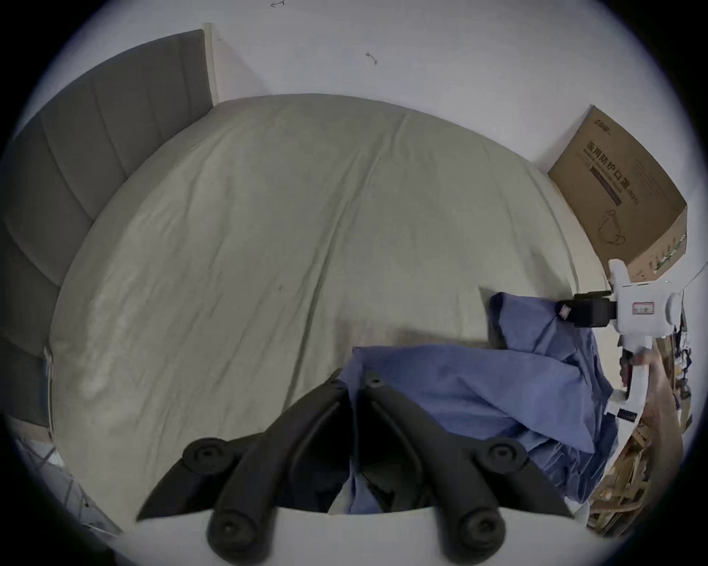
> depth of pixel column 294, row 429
Estimated at 5.7 centimetres.
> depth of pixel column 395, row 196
Estimated at 27.3 centimetres.
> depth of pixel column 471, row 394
Estimated at 15.1 centimetres.
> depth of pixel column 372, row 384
Estimated at 8.5 centimetres.
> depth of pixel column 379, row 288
Estimated at 20.4 centimetres.
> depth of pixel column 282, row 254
Estimated at 20.7 centimetres.
